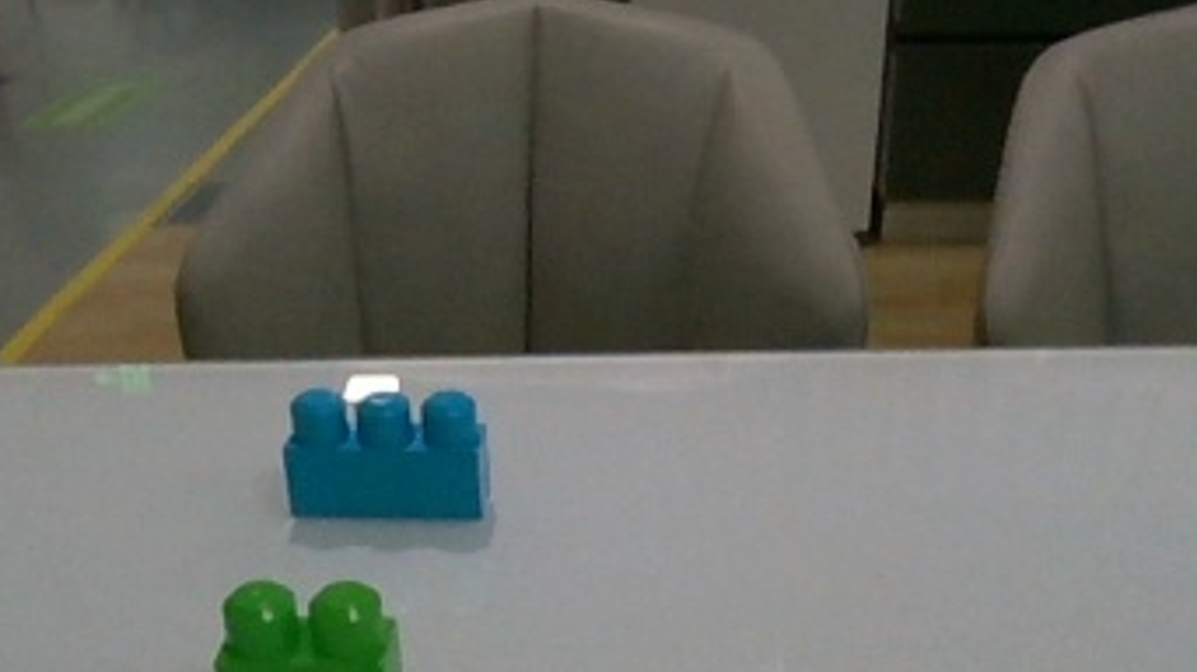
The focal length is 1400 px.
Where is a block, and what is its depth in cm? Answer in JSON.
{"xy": [372, 463], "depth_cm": 68.6}
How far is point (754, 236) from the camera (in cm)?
96.3
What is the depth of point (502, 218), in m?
1.035
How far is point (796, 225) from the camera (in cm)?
95.3
